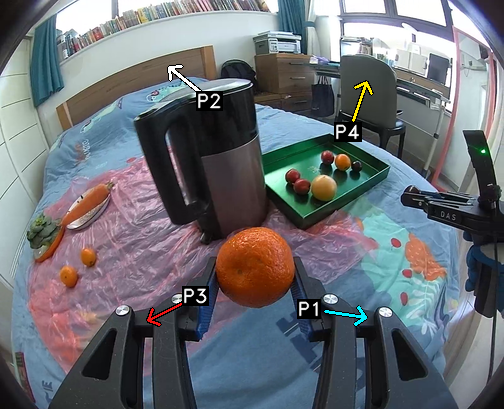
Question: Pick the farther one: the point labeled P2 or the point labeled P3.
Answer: point labeled P2

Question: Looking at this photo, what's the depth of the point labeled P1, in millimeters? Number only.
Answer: 62

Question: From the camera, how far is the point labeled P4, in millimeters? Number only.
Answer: 794

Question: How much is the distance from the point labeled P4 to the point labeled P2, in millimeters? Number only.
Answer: 1535

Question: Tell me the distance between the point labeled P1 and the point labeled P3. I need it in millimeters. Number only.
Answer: 90

